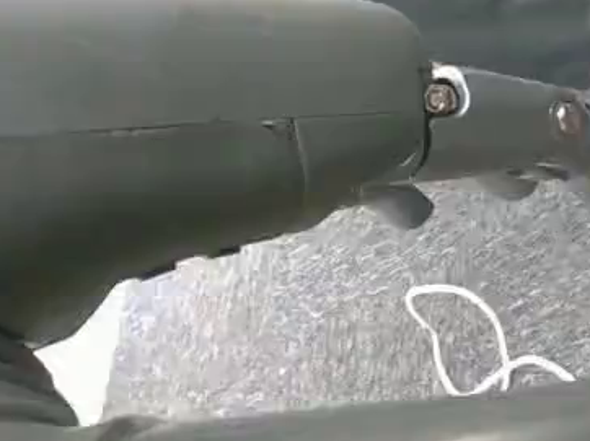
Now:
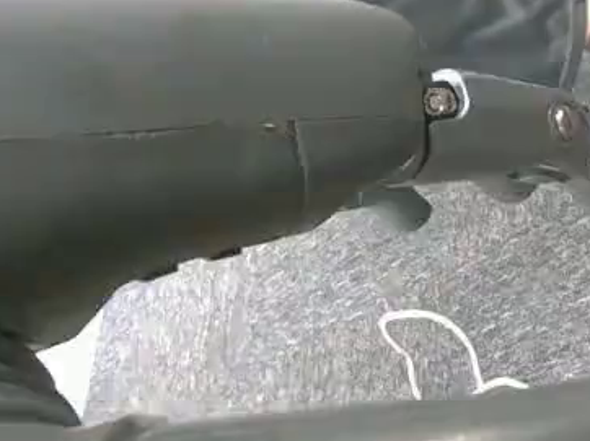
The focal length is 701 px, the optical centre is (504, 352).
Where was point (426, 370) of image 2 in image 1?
[451, 346]
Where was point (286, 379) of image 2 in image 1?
[308, 353]
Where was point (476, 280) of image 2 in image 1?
[504, 256]
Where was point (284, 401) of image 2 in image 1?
[307, 374]
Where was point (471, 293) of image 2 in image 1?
[499, 269]
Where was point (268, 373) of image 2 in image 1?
[291, 346]
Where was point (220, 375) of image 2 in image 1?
[243, 346]
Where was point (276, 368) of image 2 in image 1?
[299, 341]
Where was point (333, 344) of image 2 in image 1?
[357, 318]
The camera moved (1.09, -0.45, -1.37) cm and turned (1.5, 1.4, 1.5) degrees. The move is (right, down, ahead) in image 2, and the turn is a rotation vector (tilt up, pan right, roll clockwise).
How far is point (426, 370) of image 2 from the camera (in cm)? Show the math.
Same point in image 1: (451, 346)
Lens distortion: small
Corrected for the turn = (451, 346) rotated by (-1.5, -1.4, -1.5) degrees = (434, 366)
Parallax in x = 434 − 426 = 8 px, too small to triangulate
Estimated depth ≈ 84.8 cm
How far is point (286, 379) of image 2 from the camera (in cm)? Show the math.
Same point in image 1: (308, 353)
Lens distortion: small
Corrected for the turn = (308, 353) rotated by (-1.5, -1.4, -1.5) degrees = (290, 377)
Parallax in x = 290 − 286 = 4 px, too small to triangulate
Estimated depth ≈ 102.0 cm
